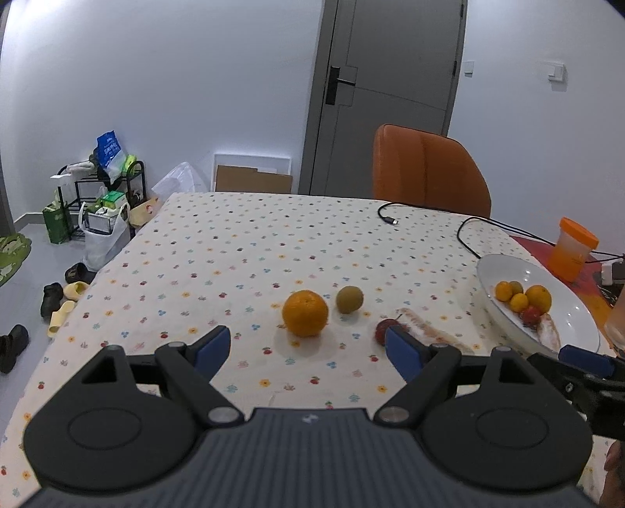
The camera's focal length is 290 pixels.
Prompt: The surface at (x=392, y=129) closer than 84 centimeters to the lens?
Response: yes

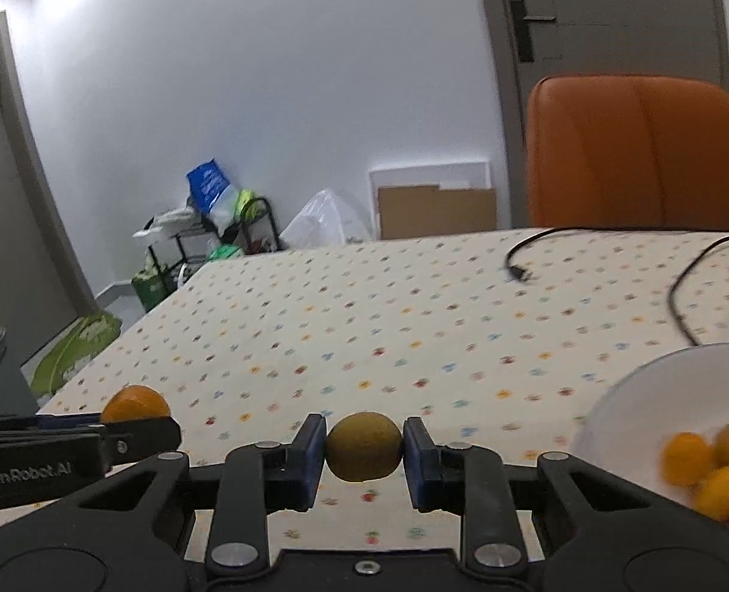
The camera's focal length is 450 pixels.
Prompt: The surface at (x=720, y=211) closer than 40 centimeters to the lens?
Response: no

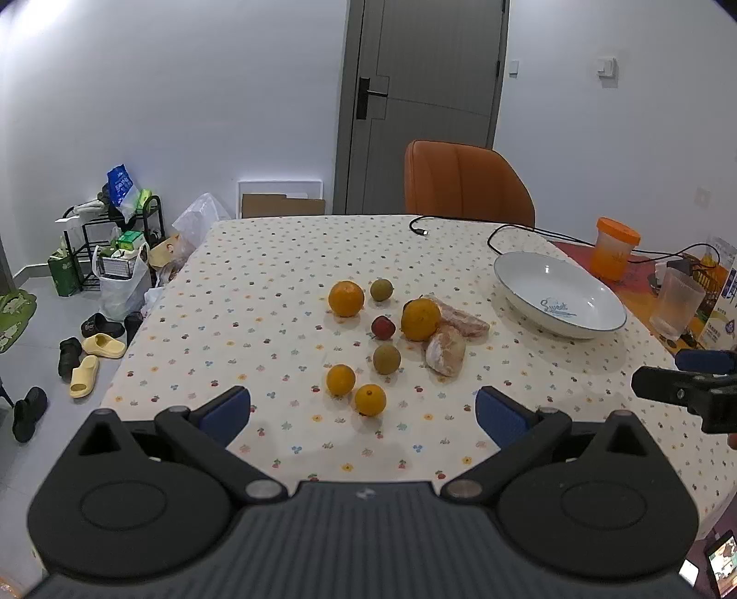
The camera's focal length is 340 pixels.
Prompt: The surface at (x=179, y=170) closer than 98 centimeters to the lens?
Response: no

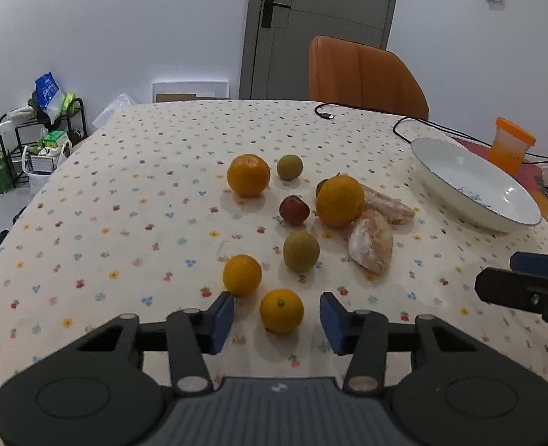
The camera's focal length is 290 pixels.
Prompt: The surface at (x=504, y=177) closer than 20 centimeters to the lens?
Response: no

